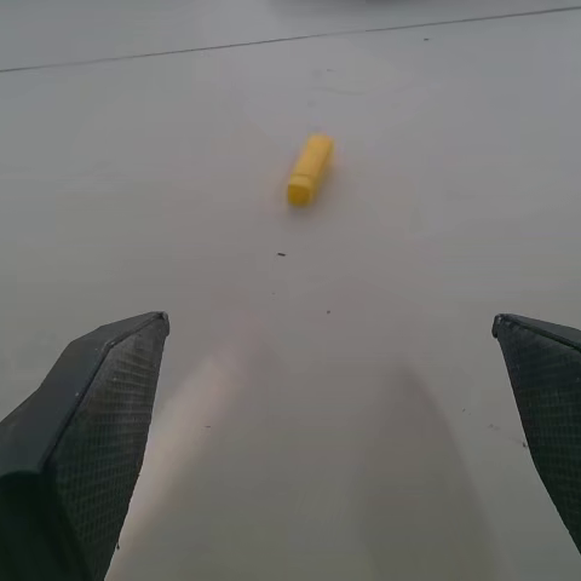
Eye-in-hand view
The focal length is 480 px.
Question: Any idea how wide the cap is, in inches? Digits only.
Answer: 0.4

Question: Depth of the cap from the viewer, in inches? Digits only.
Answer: 6.6

